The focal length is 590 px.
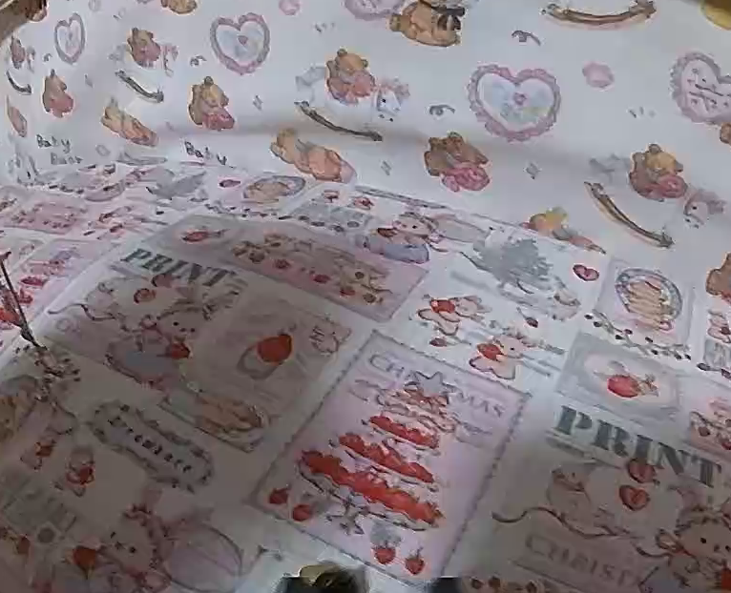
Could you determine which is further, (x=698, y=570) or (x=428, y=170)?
(x=428, y=170)

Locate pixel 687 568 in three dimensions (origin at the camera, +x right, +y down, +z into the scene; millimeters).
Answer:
(84, 65, 122)

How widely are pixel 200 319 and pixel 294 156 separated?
0.128m

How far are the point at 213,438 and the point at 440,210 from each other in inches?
5.93

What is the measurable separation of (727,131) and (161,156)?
0.295 meters

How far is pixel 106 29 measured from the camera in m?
0.294

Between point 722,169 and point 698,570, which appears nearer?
point 698,570

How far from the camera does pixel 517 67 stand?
0.695 ft

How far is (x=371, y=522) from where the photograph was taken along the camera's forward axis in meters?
0.138

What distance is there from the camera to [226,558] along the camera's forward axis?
0.127 metres

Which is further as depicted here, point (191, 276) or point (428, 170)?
point (428, 170)

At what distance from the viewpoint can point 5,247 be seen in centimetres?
26.9

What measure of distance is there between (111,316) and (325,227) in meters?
0.094

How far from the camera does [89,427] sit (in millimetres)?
159

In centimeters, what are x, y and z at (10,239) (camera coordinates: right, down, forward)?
(-18.9, -4.2, 27.6)

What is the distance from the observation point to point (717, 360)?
0.614ft

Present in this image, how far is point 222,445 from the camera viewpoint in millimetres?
155
